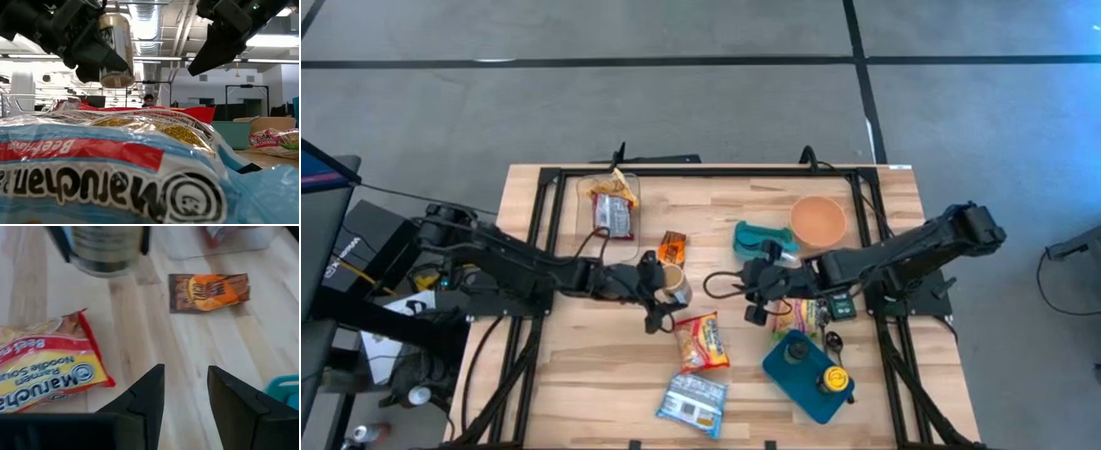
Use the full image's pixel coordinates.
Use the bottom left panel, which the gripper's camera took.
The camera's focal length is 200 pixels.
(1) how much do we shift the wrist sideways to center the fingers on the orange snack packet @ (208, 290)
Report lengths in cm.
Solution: Roughly 5.3 cm right.
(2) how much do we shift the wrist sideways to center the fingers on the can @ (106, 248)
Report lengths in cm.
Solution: Roughly 5.4 cm left.
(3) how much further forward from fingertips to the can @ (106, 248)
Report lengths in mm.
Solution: 60 mm forward.
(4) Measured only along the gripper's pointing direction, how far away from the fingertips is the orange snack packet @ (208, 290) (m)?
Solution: 0.231 m along the approach axis.
